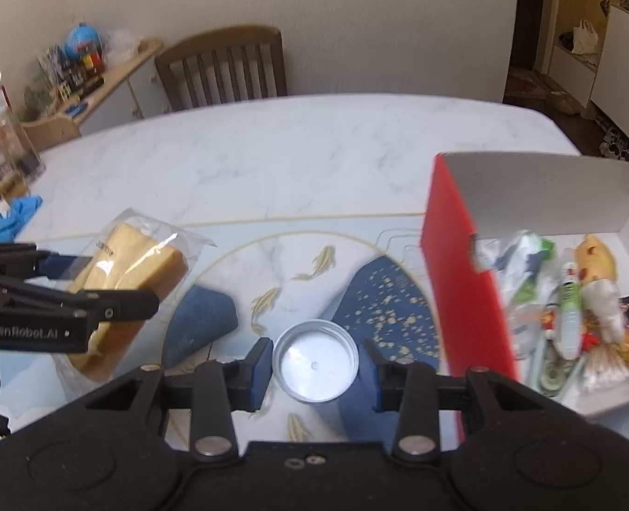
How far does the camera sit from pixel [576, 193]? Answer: approx. 0.274 meters
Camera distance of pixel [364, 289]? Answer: approx. 0.313 meters
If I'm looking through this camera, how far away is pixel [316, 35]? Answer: approx. 1.025 meters
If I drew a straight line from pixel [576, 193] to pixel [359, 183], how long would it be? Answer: approx. 0.251 meters
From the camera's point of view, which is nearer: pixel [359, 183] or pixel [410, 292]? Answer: pixel [410, 292]
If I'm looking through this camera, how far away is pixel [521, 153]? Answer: approx. 0.249 meters
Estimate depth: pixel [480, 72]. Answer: approx. 1.087 meters
